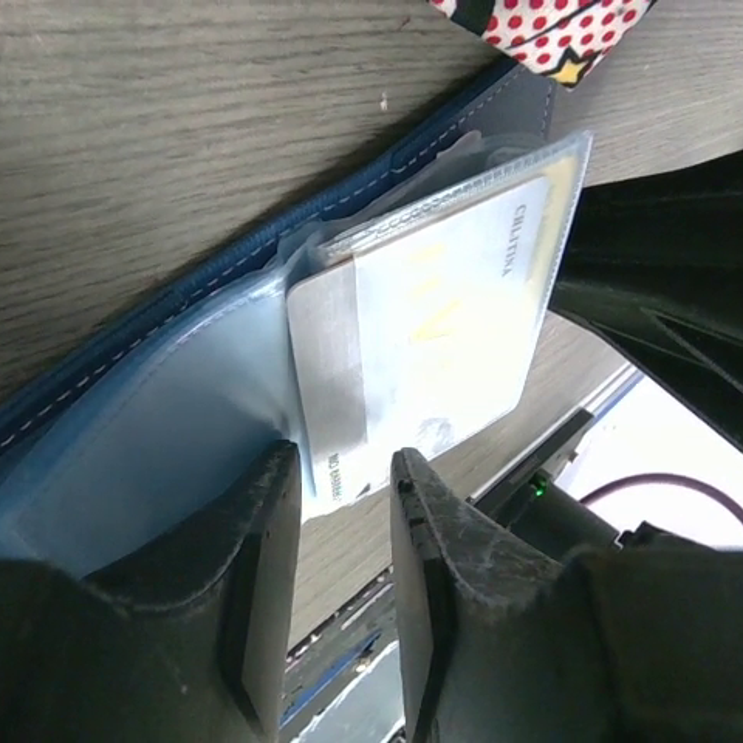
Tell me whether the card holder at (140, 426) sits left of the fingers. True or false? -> true
